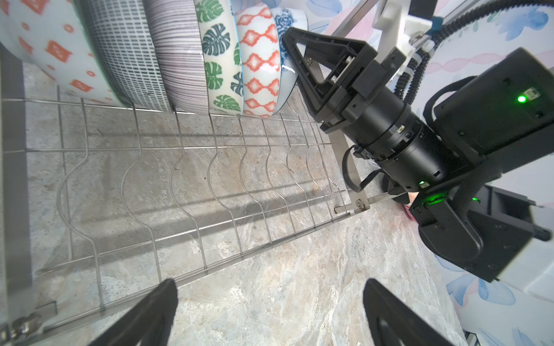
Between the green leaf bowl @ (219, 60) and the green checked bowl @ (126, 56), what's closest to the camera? Checking the green leaf bowl @ (219, 60) against the green checked bowl @ (126, 56), the one with less depth is the green checked bowl.
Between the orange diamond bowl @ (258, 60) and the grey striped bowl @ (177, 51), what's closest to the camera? Checking the orange diamond bowl @ (258, 60) against the grey striped bowl @ (177, 51), the one with less depth is the grey striped bowl.
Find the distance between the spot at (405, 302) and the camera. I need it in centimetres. The depth of the spot at (405, 302) is 39.7 centimetres.
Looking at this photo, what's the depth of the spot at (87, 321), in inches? The z-distance from the camera to the spot at (87, 321) is 6.4 inches.
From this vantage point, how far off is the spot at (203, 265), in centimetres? The spot at (203, 265) appears at a camera distance of 22.2 centimetres.
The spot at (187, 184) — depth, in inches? From the lens, the spot at (187, 184) is about 9.4 inches away.
